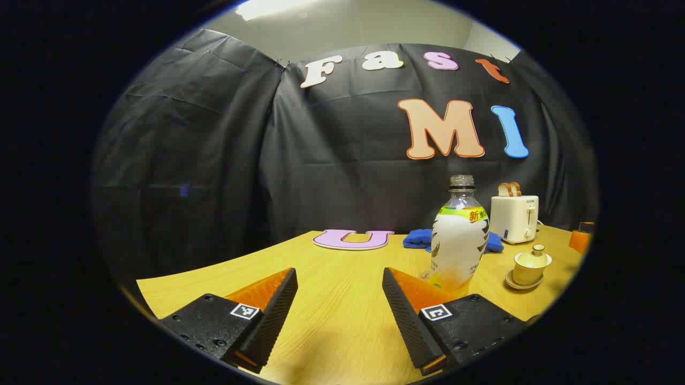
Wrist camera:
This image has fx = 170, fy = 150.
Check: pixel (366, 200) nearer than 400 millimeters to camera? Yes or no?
no
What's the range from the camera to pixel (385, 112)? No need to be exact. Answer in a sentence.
Seen from the camera, pixel (385, 112) lies at a depth of 901 millimeters.
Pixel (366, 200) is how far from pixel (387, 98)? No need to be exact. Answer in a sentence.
The Euclidean distance from pixel (387, 98) to pixel (366, 200) measures 741 millimeters.
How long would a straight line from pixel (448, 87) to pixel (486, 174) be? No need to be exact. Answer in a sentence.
The Euclidean distance from pixel (448, 87) to pixel (486, 174) measures 695 millimeters.
